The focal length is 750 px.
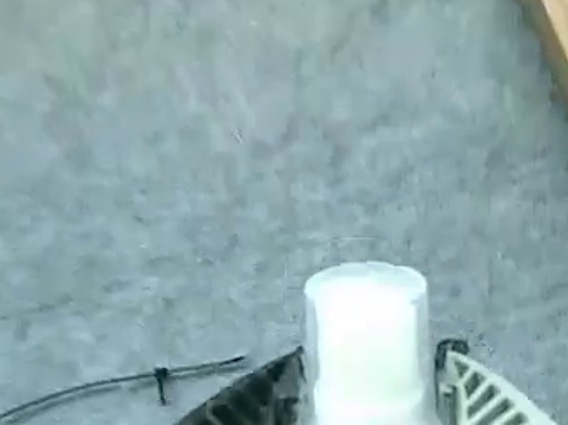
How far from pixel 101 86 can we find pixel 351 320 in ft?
0.67

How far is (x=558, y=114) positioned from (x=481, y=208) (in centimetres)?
3.9

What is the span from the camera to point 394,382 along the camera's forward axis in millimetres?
116

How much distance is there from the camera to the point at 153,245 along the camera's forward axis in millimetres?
286

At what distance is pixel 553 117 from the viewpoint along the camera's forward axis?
0.25 m

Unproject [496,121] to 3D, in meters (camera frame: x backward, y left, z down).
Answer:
(-0.252, -0.071, -0.031)

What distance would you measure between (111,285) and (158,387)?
4.3 centimetres

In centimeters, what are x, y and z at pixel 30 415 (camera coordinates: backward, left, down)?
(-29.8, 9.8, 7.9)

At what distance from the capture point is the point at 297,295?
0.886 feet

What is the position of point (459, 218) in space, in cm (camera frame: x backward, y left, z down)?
(-25.5, -6.0, 0.2)

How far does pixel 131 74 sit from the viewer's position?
0.29 m

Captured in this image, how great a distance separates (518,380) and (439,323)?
0.106 ft

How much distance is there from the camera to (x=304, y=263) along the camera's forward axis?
0.27m

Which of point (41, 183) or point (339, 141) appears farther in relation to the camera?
point (41, 183)

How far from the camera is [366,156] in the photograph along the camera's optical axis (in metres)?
0.27

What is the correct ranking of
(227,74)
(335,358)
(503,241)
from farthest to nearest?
1. (227,74)
2. (503,241)
3. (335,358)

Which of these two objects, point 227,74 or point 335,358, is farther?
point 227,74

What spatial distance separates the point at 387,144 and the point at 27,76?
142 mm

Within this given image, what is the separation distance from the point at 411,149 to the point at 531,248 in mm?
53

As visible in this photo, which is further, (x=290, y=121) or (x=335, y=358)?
(x=290, y=121)

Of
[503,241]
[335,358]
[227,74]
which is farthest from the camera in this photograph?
[227,74]

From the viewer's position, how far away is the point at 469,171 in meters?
0.25

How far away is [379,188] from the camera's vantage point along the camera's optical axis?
263mm
